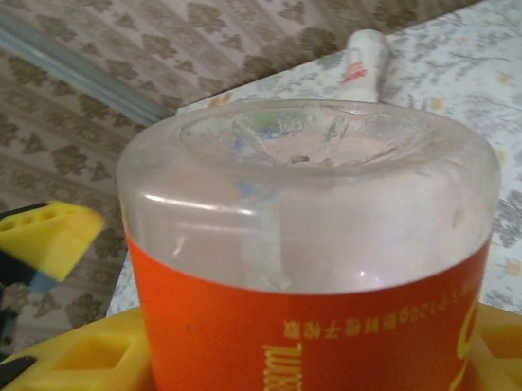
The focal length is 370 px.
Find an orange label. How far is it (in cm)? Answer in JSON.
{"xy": [225, 343], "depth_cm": 4.7}
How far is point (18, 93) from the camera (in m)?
0.712
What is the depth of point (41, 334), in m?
0.692
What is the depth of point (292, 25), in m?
0.608
